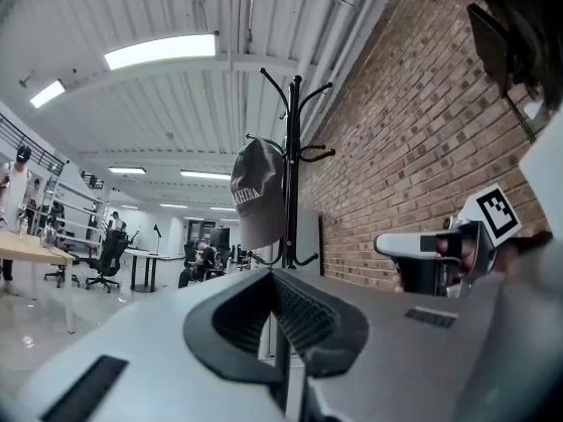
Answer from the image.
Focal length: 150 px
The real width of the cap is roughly 11.7 cm.
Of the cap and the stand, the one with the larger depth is the stand.
